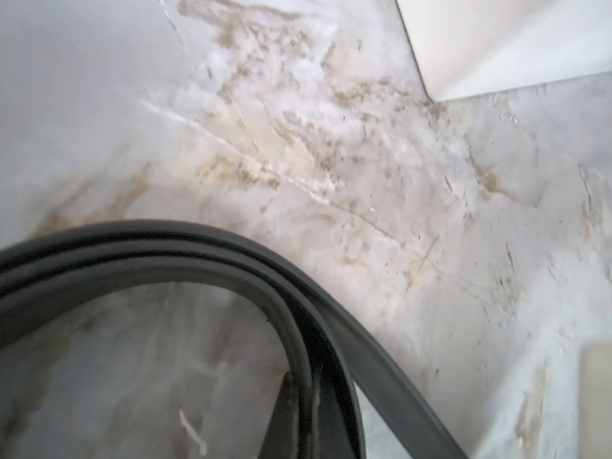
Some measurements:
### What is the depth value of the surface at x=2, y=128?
7.7 centimeters

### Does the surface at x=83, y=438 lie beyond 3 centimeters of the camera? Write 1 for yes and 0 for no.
1

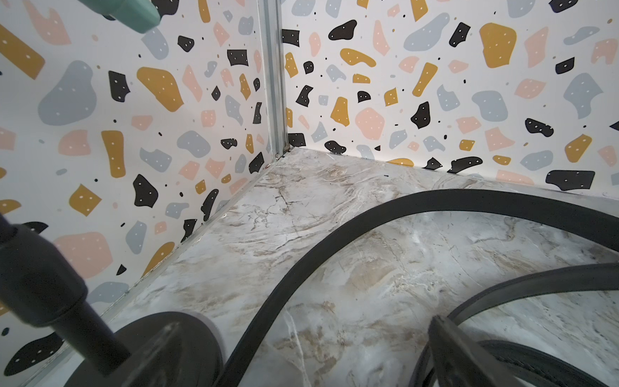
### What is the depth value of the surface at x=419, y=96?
43.2 centimeters

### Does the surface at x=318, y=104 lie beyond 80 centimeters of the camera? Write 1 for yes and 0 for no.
0

